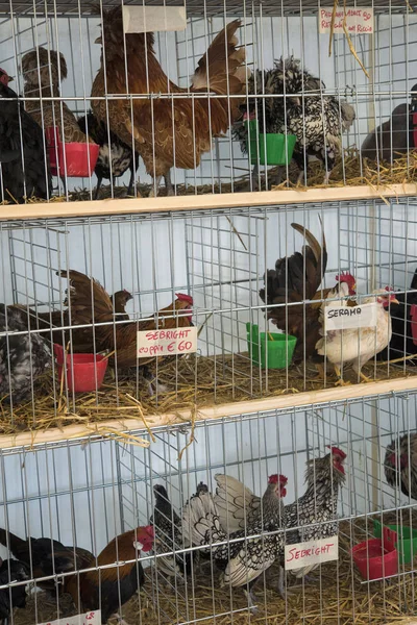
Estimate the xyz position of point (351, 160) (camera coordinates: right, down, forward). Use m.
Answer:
(0.39, -0.42, 2.34)

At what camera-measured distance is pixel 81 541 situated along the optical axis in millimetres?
2574

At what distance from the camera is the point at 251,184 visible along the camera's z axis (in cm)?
202

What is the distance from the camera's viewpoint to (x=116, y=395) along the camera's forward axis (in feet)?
6.55

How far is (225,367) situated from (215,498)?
38cm

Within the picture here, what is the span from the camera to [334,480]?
2406 mm

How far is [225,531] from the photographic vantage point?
2332 millimetres

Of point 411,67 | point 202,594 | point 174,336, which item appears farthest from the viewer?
point 411,67

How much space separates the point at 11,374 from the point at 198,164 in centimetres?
66

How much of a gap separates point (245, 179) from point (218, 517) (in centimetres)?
94

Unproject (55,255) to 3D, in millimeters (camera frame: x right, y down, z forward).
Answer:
(-430, -160, 2406)

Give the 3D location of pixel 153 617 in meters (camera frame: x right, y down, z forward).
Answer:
(-0.14, 0.80, 2.25)

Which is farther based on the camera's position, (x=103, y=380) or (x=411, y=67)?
(x=411, y=67)

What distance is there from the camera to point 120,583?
2.13m

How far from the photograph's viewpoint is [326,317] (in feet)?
6.89

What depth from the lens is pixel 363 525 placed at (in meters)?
2.75

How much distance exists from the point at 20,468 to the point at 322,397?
3.07 feet

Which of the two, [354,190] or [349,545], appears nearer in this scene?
[354,190]

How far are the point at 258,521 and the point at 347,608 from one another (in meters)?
0.34

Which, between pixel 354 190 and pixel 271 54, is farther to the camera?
pixel 271 54

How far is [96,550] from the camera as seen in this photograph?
254cm

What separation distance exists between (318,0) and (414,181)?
0.55 m

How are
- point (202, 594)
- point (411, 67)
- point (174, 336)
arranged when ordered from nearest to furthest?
point (174, 336)
point (202, 594)
point (411, 67)
